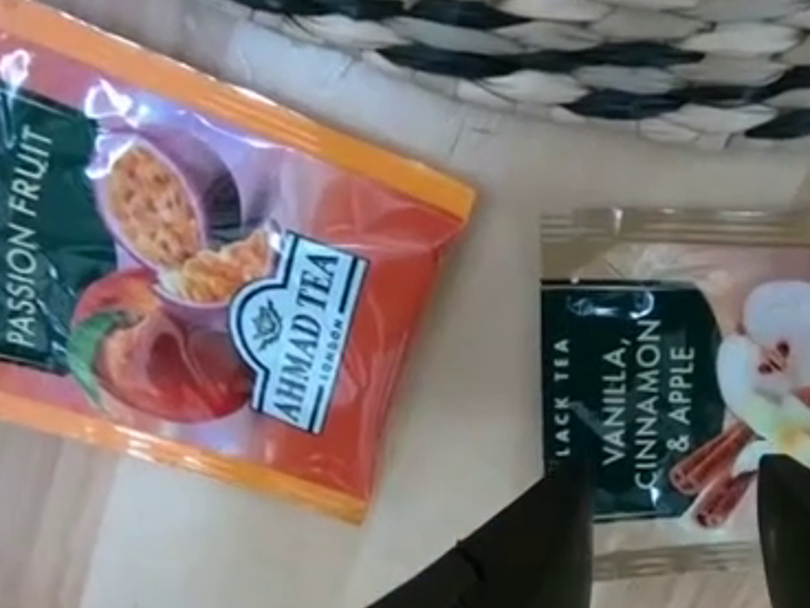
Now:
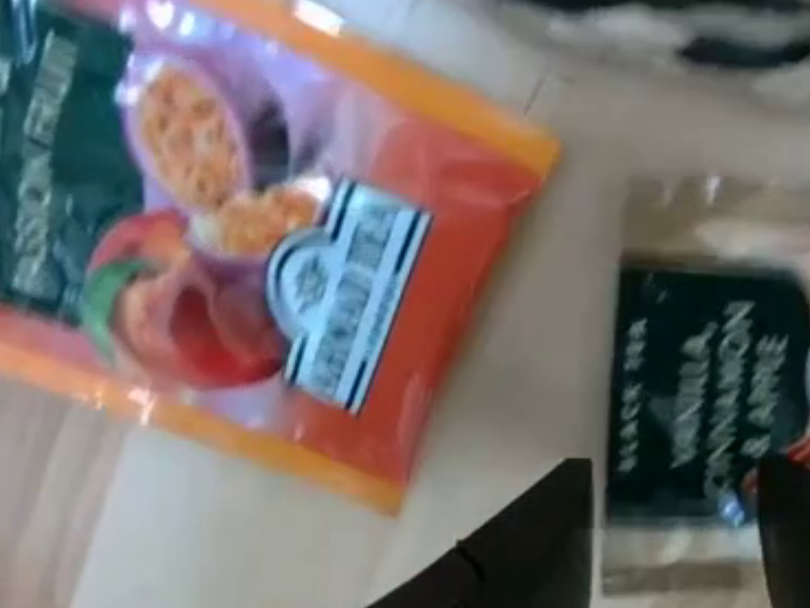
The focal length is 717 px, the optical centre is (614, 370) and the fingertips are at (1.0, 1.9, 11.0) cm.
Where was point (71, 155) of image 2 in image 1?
[51, 226]
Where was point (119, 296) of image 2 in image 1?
[101, 344]
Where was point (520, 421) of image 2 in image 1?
[464, 435]
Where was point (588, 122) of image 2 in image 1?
[502, 168]
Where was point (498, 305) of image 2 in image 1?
[435, 334]
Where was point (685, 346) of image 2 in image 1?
[605, 358]
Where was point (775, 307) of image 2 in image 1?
[681, 320]
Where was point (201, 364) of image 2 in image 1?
[177, 400]
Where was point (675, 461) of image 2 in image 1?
[607, 459]
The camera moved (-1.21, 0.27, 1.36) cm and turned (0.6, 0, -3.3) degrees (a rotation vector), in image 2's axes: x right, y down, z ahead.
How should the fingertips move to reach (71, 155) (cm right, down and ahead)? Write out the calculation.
In image 1: (51, 226)
Lens distortion: small
With the camera's turn undone = (51, 226) rotated by (-0.6, 0, 3.3) degrees = (61, 202)
Disparity in y = 202 - 155 = 47 px
Pixels from centre = 202 - 370 = -168 px
Depth = (focal length * move down - pixels from centre * move ahead) / disparity = (717 * 0.27 - (-168) * 1.36) / 47 = (193.59 - (-228.48)) / 47 = 422.07 / 47 = 9.0 cm
Right of the camera = (x - centre x) * depth / focal length = (71 - 614) * 9.0 / 717 = -6.8 cm
Down from the camera = (y - centre y) * depth / focal length = (155 - 370) * 9.0 / 717 = -2.7 cm
Offset = (right, down, depth) - fingertips = (-6.8, -2.7, 9.0) - (1.0, 1.9, 11.0) = (-7.8, -4.6, -2.0) cm
Between the fingers? no
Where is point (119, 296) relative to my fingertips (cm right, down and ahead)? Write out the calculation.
In image 1: (101, 344)
Lens distortion: small
With the camera's turn undone = (101, 344) rotated by (-0.6, 0, 3.3) degrees = (103, 322)
Disparity in y = 322 - 296 = 26 px
Pixels from centre = 322 - 370 = -48 px
Depth = (focal length * move down - pixels from centre * move ahead) / disparity = (717 * 0.27 - (-48) * 1.36) / 26 = (193.59 - (-65.28)) / 26 = 258.87 / 26 = 10.0 cm
Right of the camera = (x - centre x) * depth / focal length = (119 - 614) * 10.0 / 717 = -6.9 cm
Down from the camera = (y - centre y) * depth / focal length = (296 - 370) * 10.0 / 717 = -1.0 cm
Offset = (right, down, depth) - fingertips = (-6.9, -1.0, 10.0) - (1.0, 1.9, 11.0) = (-7.9, -2.9, -1.0) cm
Between the fingers? no
